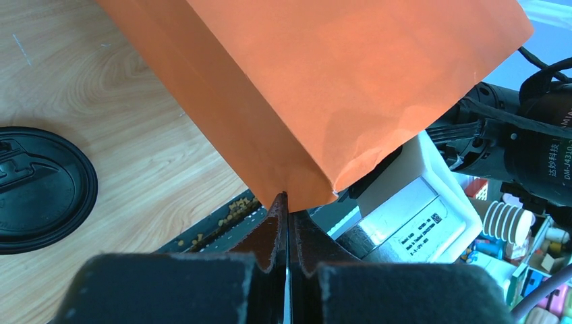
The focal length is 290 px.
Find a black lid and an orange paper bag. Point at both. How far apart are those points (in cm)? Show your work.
Black lid: at (48, 178), depth ≈ 22.5 cm
Orange paper bag: at (308, 82), depth ≈ 11.3 cm
Difference in the image plane ≈ 20.1 cm
Depth difference = 22.5 − 11.3 = 11.2 cm
Straight-line distance = √(difference in the image plane² + depth difference²) = √(20.1² + 11.2²) = 23.0 cm
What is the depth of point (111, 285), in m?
0.031
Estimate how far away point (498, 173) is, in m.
0.176
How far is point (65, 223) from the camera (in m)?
0.234
